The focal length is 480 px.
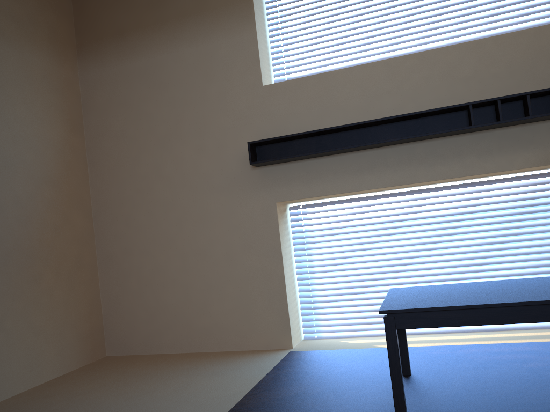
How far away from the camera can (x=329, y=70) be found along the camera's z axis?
188 inches

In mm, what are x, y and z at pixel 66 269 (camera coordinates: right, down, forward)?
(-2063, 501, 4720)

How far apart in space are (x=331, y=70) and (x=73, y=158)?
2.82 metres

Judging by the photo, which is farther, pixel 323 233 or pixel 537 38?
pixel 323 233

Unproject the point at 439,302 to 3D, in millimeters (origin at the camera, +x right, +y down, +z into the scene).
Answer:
(915, 468, 2656)

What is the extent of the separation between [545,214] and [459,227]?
2.36ft

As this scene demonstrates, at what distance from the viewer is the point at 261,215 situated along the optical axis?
4603mm

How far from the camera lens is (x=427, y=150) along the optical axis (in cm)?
415

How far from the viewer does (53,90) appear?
4.85 meters

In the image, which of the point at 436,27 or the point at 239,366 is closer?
the point at 239,366

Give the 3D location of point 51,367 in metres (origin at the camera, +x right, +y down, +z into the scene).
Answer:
(-2.06, 1.38, 4.39)

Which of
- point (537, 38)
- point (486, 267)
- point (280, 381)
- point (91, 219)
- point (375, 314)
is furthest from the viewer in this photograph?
point (91, 219)

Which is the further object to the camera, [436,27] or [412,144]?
[436,27]

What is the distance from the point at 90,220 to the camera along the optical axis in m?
5.14

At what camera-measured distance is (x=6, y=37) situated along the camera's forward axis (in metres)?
4.35

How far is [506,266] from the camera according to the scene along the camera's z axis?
4.28 meters

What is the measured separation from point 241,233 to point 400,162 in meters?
1.64

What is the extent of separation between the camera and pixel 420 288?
10.8 ft

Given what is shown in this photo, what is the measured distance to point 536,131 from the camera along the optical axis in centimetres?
389

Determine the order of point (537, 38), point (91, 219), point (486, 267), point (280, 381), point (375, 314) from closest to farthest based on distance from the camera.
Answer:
point (280, 381), point (537, 38), point (486, 267), point (375, 314), point (91, 219)

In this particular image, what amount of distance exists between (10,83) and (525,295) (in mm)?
4461

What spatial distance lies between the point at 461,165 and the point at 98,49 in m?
3.93

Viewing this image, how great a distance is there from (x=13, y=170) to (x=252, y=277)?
2.36m
